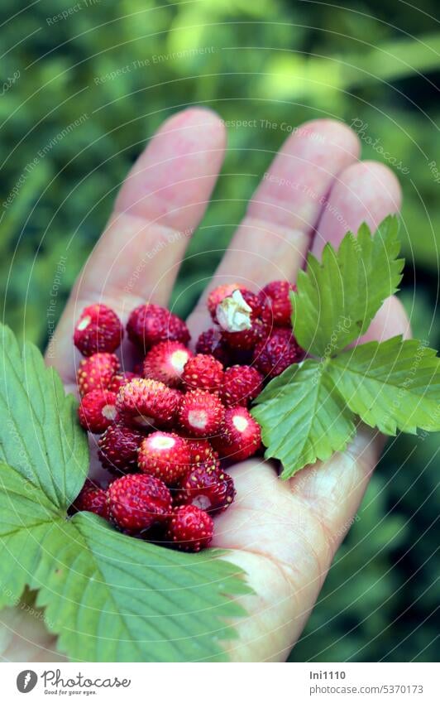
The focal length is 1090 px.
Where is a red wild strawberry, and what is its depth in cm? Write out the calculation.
Position in the image: (138, 502)
Edges: (108, 506), (170, 498)
Span in pixels = √((170 - 108)² + (506 - 498)²) = 63 px
True span ≈ 1.4 cm
Depth = focal length × true span / span in pixels = 1090 × 1.4 / 63 = 24.2 cm
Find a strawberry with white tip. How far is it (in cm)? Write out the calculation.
Position in the image: (165, 456)
Edges: (140, 446), (188, 466)
Span in pixels = √((188 - 140)² + (466 - 446)²) = 52 px
True span ≈ 1.2 cm
Depth = focal length × true span / span in pixels = 1090 × 1.2 / 52 = 25.2 cm
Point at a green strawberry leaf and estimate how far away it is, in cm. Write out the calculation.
Position in the image: (135, 595)
Edges: (35, 574), (242, 613)
Span in pixels = √((242 - 35)² + (613 - 574)²) = 211 px
True span ≈ 4.5 cm
Depth = focal length × true span / span in pixels = 1090 × 4.5 / 211 = 23.2 cm
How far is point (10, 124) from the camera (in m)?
0.348
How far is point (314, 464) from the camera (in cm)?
26.7
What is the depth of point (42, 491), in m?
0.253
